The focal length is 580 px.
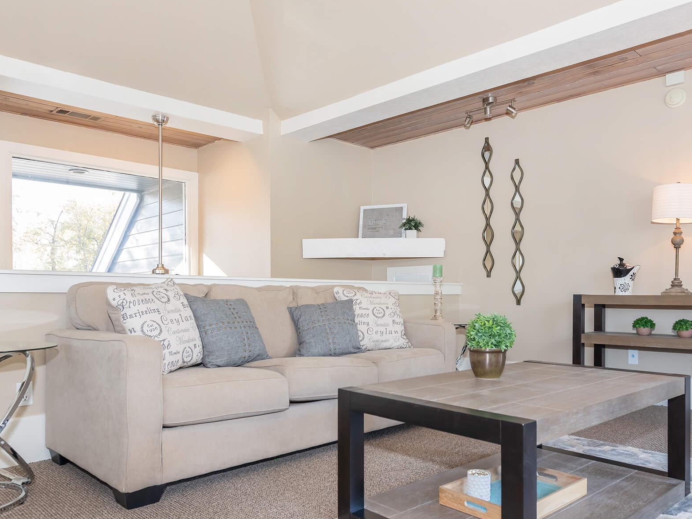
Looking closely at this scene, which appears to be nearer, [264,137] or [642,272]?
[642,272]

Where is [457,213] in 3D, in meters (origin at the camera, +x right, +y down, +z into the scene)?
(1.01, -0.41, 5.23)

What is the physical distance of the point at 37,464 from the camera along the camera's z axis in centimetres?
263

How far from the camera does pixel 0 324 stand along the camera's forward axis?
267 cm

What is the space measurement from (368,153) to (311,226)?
1141 mm

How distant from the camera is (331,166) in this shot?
5.44 metres

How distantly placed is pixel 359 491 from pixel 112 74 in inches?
133

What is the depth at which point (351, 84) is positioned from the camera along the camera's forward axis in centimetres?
427

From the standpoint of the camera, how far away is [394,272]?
568cm

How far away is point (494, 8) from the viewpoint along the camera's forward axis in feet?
10.7

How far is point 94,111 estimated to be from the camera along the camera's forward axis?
14.6 feet

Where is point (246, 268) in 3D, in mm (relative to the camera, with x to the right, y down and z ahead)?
(-883, 84, 5158)

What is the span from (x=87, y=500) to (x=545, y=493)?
1.68 meters

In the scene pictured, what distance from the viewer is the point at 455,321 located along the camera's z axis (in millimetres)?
5042

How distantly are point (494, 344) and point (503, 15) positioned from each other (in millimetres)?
2080

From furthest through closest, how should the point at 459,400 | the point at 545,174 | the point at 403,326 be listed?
the point at 545,174 → the point at 403,326 → the point at 459,400

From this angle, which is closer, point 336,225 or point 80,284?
point 80,284

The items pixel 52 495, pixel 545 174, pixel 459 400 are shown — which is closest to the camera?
pixel 459 400

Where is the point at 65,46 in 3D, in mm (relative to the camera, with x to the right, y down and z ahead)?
(-1721, -1302, 3678)

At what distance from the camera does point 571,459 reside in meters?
2.28

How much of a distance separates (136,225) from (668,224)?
4755mm

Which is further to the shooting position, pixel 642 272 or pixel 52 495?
pixel 642 272

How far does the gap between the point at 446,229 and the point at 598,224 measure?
4.56 feet
